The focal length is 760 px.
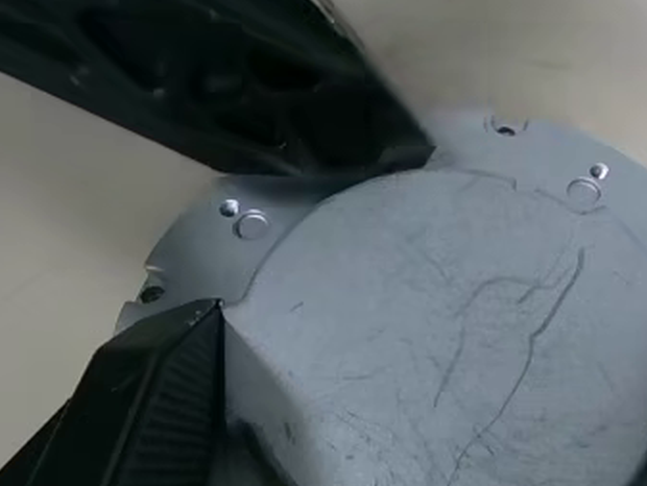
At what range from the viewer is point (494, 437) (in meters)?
0.088

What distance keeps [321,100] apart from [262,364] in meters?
0.035

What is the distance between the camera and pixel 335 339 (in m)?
0.096

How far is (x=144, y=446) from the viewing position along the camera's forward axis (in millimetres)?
69

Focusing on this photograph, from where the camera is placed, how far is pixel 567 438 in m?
0.087

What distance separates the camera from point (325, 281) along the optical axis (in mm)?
101

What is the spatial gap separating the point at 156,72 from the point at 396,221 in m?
0.037

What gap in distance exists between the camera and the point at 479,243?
102 mm

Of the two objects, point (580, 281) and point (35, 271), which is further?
point (35, 271)

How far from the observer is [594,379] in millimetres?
91

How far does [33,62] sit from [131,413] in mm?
51

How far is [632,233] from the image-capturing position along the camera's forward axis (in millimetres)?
105

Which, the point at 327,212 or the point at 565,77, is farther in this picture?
the point at 565,77

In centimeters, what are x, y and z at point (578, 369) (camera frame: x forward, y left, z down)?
(9.2, -3.1, 1.5)

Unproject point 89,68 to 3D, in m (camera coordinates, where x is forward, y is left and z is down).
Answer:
(0.096, 0.029, -0.022)

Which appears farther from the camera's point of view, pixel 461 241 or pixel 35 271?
pixel 35 271

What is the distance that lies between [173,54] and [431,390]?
52 mm

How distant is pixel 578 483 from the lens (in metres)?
0.085

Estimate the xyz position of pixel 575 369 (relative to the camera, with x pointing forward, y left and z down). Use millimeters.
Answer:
(92, -31, 15)
